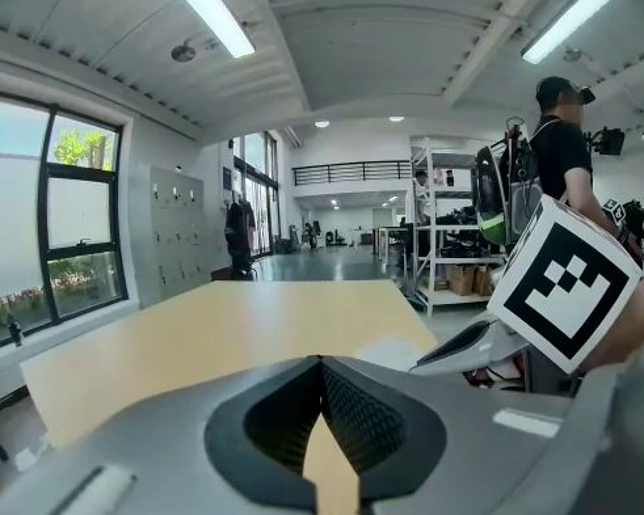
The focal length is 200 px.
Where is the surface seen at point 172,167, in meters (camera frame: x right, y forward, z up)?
(-1.996, 2.153, 1.226)

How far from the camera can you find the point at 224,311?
60.0 cm

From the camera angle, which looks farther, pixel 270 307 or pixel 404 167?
pixel 404 167

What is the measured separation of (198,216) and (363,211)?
3938mm

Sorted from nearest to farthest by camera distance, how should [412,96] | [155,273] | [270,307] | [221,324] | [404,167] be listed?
[221,324] < [270,307] < [155,273] < [412,96] < [404,167]

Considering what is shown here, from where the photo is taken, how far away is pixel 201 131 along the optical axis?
2.498m

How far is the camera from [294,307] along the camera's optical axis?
0.629 meters

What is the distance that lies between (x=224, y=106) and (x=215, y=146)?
1.076 meters

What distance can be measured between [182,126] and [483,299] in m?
4.371

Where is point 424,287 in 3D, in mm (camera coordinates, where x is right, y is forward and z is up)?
(1293, 2325, -378)

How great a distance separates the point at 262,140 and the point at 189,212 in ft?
11.991

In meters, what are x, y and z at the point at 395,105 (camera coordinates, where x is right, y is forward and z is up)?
(0.946, 2.117, 1.971)

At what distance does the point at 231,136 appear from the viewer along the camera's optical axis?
8.351 feet

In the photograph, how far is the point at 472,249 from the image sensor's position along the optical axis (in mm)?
1919

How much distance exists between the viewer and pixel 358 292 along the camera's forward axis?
734 millimetres

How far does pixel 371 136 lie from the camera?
14.389ft

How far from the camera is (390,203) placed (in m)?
4.935

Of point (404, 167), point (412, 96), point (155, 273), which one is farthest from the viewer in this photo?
point (404, 167)

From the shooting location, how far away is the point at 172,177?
1.756 meters

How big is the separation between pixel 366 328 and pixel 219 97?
2.930 meters

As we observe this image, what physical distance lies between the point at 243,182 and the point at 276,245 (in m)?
1.735

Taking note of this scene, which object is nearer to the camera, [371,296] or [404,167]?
[371,296]

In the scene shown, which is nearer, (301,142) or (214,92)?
(214,92)
